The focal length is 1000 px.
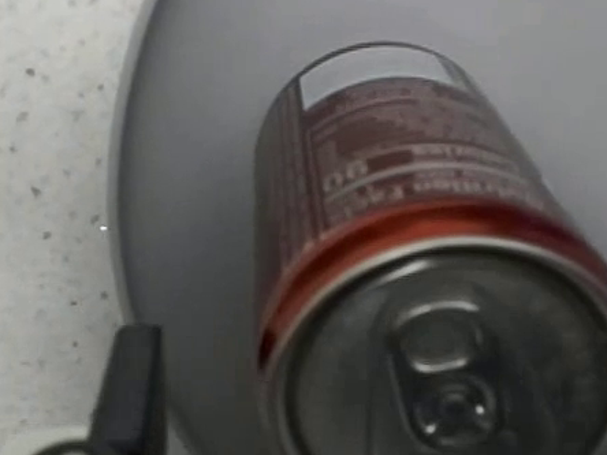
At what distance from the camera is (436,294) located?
140 mm

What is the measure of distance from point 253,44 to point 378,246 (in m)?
0.096

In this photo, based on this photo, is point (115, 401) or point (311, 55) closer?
point (115, 401)

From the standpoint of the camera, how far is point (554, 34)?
0.753 ft

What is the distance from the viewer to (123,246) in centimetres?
22.9

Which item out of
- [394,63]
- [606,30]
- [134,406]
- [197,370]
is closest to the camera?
[134,406]

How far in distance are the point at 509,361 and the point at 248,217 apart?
109mm

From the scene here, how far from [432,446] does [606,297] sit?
1.30 inches

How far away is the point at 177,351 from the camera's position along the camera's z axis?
0.811 feet

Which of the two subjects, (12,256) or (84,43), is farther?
(12,256)

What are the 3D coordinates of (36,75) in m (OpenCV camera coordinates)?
(-0.061, -0.035, 0.226)

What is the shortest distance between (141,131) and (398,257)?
10.0cm

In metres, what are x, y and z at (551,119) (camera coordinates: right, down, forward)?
(0.058, -0.025, 0.238)

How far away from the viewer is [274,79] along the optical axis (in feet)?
0.749

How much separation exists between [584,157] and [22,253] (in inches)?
5.45

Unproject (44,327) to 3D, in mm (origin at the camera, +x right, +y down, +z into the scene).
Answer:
(-67, 26, 254)

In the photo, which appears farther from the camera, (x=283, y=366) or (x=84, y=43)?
(x=84, y=43)

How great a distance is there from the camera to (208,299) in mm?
246

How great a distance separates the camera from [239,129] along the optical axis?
231mm

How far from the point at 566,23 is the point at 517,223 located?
105 mm

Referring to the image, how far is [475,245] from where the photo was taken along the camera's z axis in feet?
0.448

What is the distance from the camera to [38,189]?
0.238 meters

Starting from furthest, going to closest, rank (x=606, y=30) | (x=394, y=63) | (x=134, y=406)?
1. (x=606, y=30)
2. (x=394, y=63)
3. (x=134, y=406)
